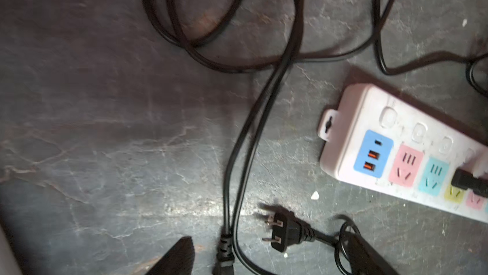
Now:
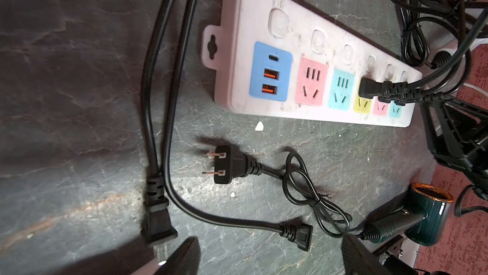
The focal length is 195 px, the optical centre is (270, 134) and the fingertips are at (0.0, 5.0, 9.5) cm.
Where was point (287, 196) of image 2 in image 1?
[338, 266]
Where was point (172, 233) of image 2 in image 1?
out of view
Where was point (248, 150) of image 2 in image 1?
[303, 216]
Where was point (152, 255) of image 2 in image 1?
out of view
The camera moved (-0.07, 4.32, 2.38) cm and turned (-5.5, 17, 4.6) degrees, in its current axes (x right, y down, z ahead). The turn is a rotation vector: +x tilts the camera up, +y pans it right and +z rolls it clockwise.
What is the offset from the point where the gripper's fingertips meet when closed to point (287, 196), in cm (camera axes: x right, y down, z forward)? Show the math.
Match in image 1: (338, 266)
Lens distortion: small, but non-square pixels can throw off triangulation
Estimated depth ≈ 19.5 cm
Right of the camera ≈ 1.7 cm
Down from the camera ≈ 5.8 cm
From the fingertips = (right, down, depth) - fingertips = (1.7, 5.8, 19.5) - (0.0, 5.0, 9.5) = (1.7, 0.8, 10.0) cm
Would closing now pinch that exact spot? no
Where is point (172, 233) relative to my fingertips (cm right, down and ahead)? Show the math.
Match in image 1: out of view, so can't triangulate
Estimated depth ≈ 12.9 cm
Right of the camera ≈ -6.5 cm
Down from the camera ≈ 6.1 cm
From the fingertips = (right, down, depth) - fingertips = (-6.5, 6.1, 12.9) - (0.0, 5.0, 9.5) = (-6.5, 1.1, 3.4) cm
Would closing now pinch that exact spot? no
